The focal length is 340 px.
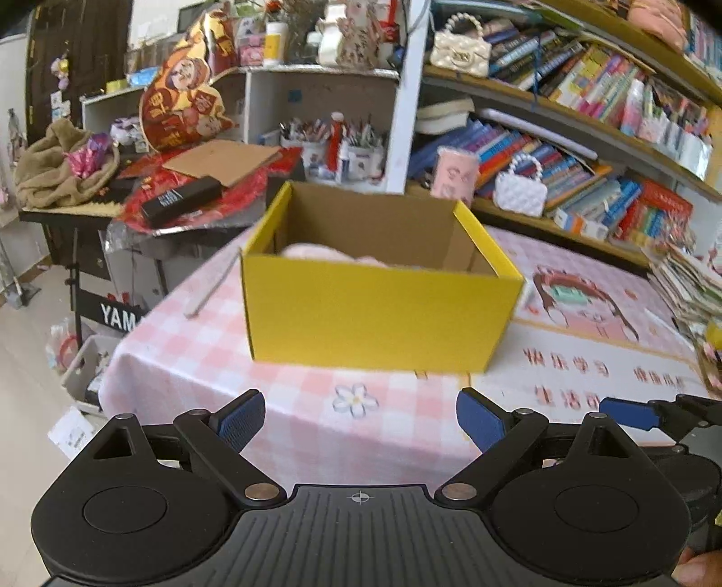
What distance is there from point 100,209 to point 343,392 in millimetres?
740

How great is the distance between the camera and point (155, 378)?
0.306m

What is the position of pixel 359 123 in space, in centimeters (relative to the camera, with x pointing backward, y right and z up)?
(-89.9, -0.7, 56.4)

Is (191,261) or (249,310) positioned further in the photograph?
(191,261)

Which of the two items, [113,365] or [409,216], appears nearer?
[113,365]

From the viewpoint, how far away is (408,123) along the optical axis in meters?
0.645

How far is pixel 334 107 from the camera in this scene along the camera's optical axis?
2.989 feet

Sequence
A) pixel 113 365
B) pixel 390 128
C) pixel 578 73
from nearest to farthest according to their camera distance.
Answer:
pixel 113 365 → pixel 578 73 → pixel 390 128

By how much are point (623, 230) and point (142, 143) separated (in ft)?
5.125

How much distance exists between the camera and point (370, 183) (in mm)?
861

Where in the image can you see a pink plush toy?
[312,252]

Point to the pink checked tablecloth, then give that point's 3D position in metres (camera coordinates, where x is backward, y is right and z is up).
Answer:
(316, 407), at (-0.290, -0.041, -0.084)

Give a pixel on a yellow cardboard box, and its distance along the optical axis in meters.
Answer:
[379, 316], 0.291 meters

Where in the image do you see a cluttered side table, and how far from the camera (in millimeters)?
[167,179], 640 millimeters

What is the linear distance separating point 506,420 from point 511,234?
718 millimetres

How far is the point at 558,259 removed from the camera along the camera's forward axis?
2.130ft

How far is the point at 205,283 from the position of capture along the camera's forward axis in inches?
16.48

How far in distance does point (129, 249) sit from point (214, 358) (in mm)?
1075

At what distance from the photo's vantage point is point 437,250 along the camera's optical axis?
48.7cm

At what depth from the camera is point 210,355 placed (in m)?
0.321

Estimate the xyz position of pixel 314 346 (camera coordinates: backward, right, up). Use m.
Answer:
(-0.311, -0.045, -0.032)
